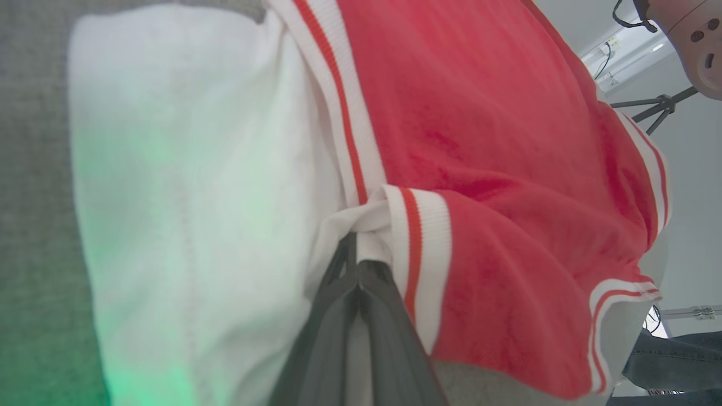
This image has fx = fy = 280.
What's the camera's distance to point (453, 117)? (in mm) Approximately 163 mm
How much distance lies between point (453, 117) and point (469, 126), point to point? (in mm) Approximately 11 mm
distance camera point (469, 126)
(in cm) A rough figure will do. Approximately 17 cm
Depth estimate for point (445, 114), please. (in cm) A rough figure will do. Approximately 16 cm
